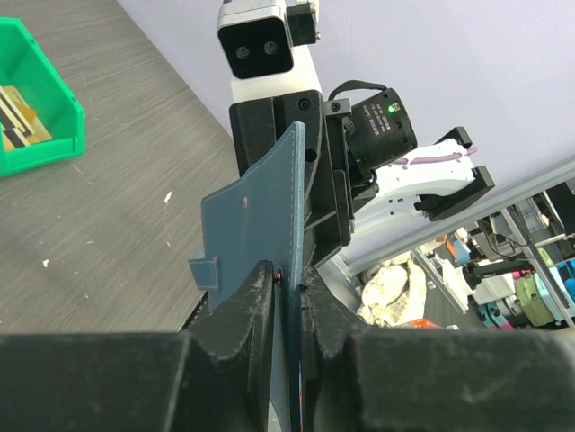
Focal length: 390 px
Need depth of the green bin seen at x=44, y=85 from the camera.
51.5 cm.

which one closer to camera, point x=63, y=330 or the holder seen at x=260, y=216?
The holder seen at x=260, y=216.

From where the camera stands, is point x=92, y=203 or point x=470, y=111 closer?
Point x=92, y=203.

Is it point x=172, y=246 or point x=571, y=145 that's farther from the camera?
Point x=571, y=145.

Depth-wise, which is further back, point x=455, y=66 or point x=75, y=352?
Point x=455, y=66.

